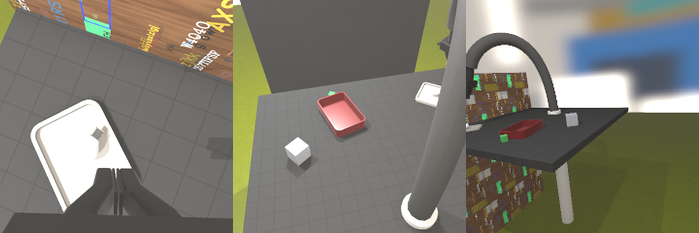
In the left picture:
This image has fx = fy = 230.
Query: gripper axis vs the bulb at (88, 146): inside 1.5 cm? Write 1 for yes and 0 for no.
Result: 0
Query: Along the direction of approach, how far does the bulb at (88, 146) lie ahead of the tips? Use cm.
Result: 13
